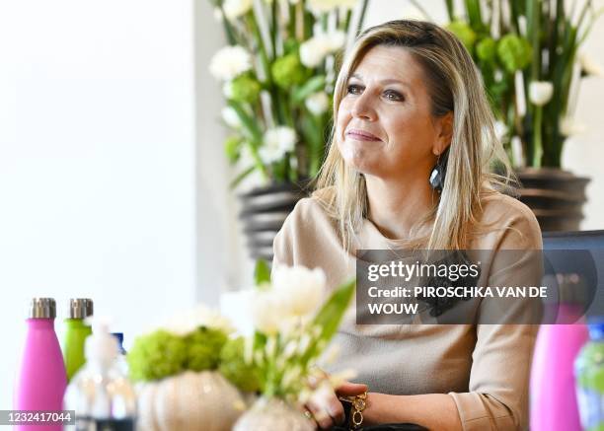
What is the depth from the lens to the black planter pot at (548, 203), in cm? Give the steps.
Opposite edges: (518, 197), (587, 197)
Actual size across the line of sight ≈ 18.5 cm
Apparent size = 587 - 518 = 69 px
Focal length ≈ 1720 px
Depth = focal length * actual size / apparent size = 1720 * 18.5 / 69 = 461.2 cm
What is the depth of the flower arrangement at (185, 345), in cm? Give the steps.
Opposite edges: (127, 351), (233, 331)
Actual size across the line of sight ≈ 16.9 cm
Apparent size = sqrt((233 - 127)^2 + (351 - 331)^2) = 108 px
Depth = focal length * actual size / apparent size = 1720 * 16.9 / 108 = 269.1 cm
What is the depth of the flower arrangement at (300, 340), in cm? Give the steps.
Opposite edges: (318, 268), (260, 394)
Actual size across the line of sight ≈ 21.0 cm
Apparent size = sqrt((318 - 260)^2 + (394 - 268)^2) = 139 px
Depth = focal length * actual size / apparent size = 1720 * 21.0 / 139 = 259.9 cm
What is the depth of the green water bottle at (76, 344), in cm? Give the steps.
Opposite edges: (79, 298), (69, 381)
Actual size across the line of sight ≈ 15.1 cm
Apparent size = sqrt((79 - 69)^2 + (381 - 298)^2) = 84 px
Depth = focal length * actual size / apparent size = 1720 * 15.1 / 84 = 309.2 cm
